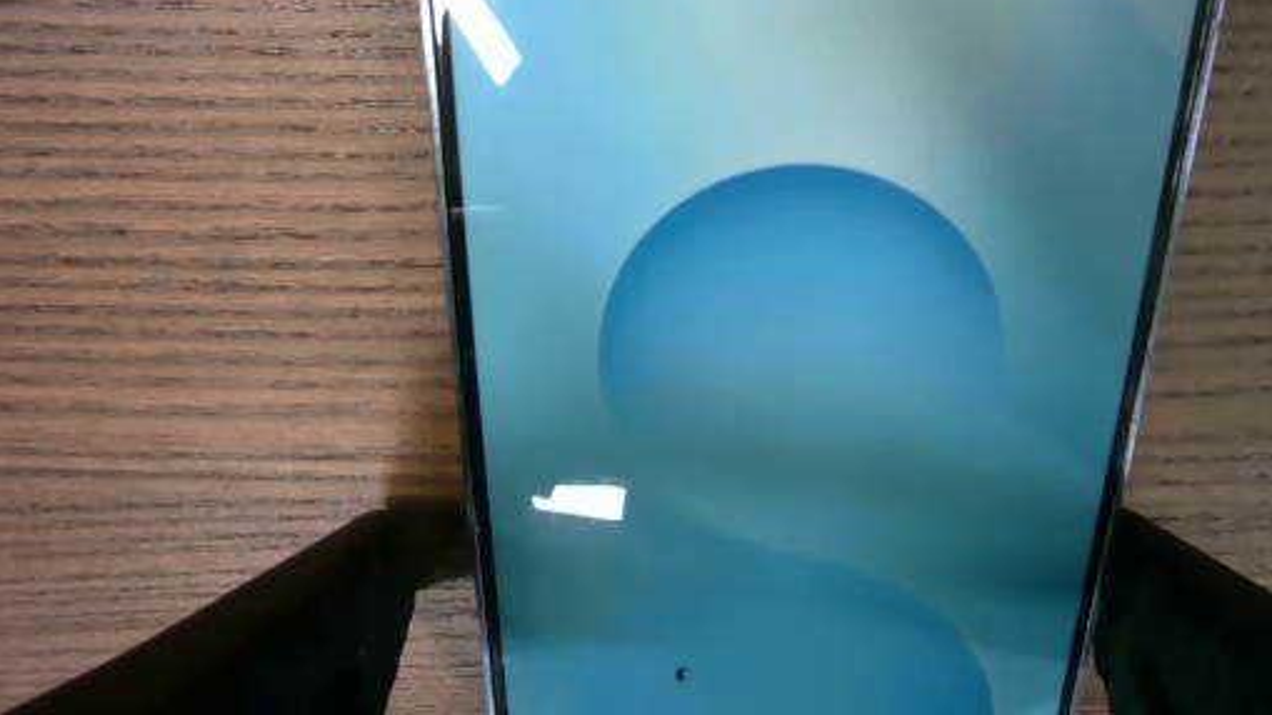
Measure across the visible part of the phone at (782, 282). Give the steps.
Physical size ≈ 7.4 cm
Endpoints: (448, 282), (1160, 282)
Apparent size = 1160 − 448 = 712 px
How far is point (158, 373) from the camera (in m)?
0.094
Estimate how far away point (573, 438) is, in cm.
8.6
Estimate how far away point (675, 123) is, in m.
0.077
